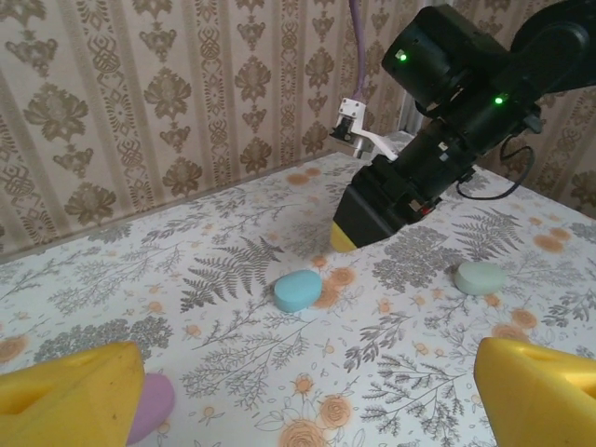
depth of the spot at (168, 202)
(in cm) 60.9 cm
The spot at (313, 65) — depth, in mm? 651 mm
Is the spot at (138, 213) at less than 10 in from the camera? no
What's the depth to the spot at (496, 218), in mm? 589 mm
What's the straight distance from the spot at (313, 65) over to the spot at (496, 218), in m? 0.410 m
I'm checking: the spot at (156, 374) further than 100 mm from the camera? yes
